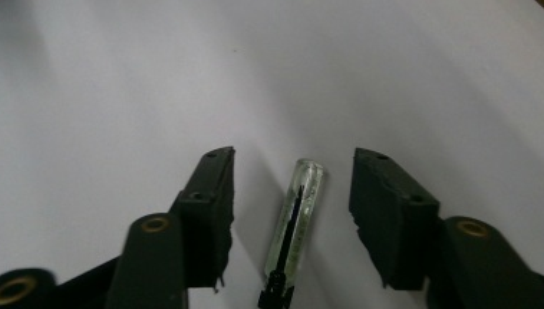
Input: Quick one: pixel x=378, y=99 or pixel x=270, y=275, which is farther out from the camera?
[A] pixel x=270, y=275 [B] pixel x=378, y=99
Output: [B]
Input: Need depth of pixel x=333, y=137 from the camera.
[A] 12.2 cm [B] 26.7 cm [C] 129.0 cm [D] 58.7 cm
Output: [A]
Input: depth from camera for pixel x=251, y=232
[A] 6.3 cm [B] 11.2 cm
Output: [B]
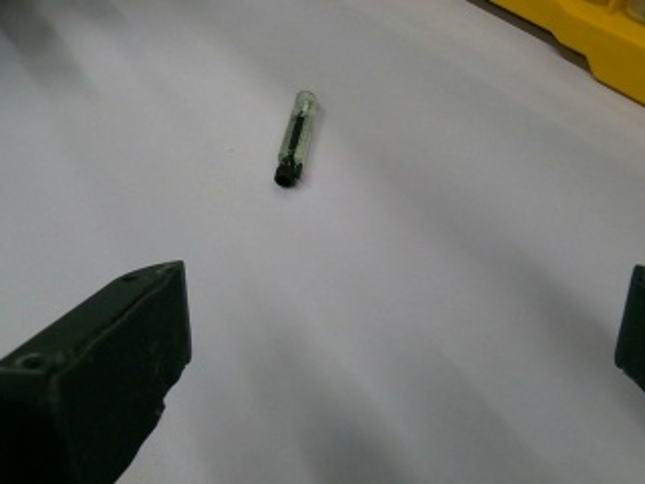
Input: Quick one: pixel x=567, y=281 or pixel x=31, y=33, which is farther out from the camera?
[A] pixel x=567, y=281 [B] pixel x=31, y=33
Output: [B]
Input: Need depth of pixel x=545, y=122 from the camera.
[A] 18.8 cm [B] 8.9 cm [C] 39.9 cm
Output: [A]
Input: depth from camera for pixel x=238, y=190
[A] 30.0 cm [B] 18.4 cm
Output: [B]
